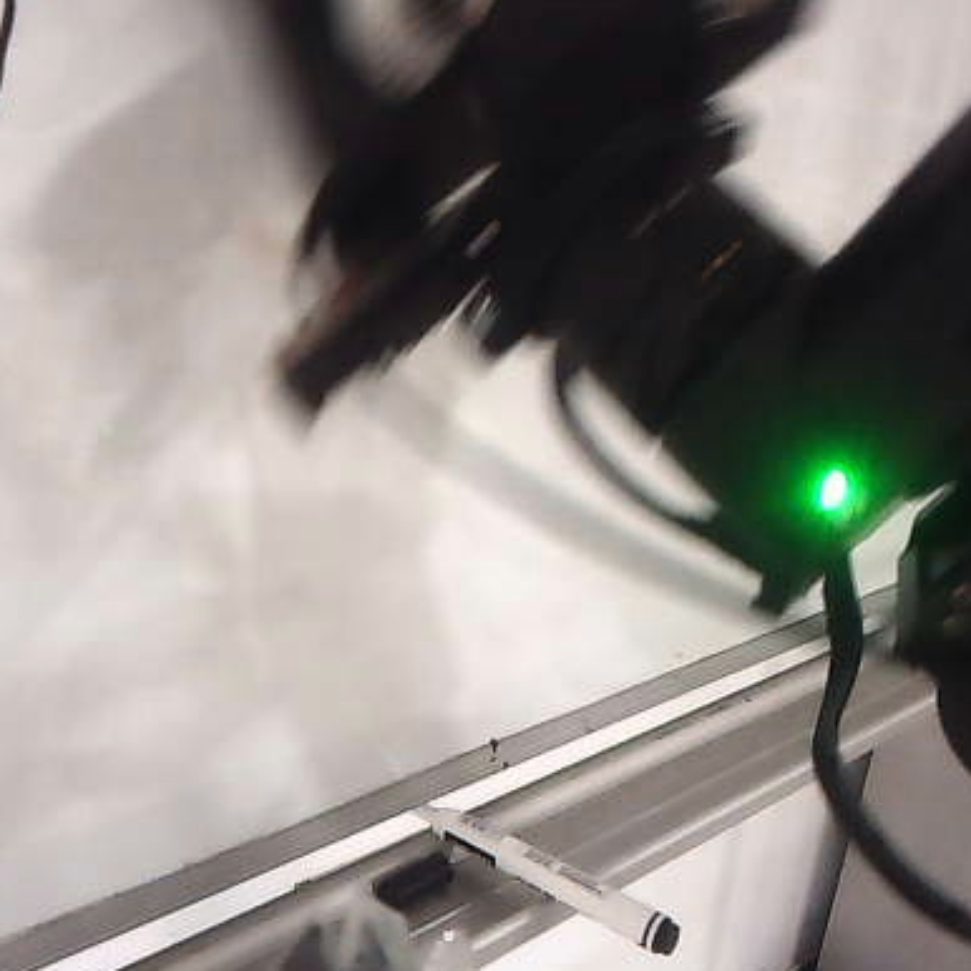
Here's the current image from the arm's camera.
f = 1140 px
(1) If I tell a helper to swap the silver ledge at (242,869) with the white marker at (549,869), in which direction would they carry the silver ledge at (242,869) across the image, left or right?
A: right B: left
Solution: A
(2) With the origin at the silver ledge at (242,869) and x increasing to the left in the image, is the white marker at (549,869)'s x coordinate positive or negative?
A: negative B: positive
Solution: A
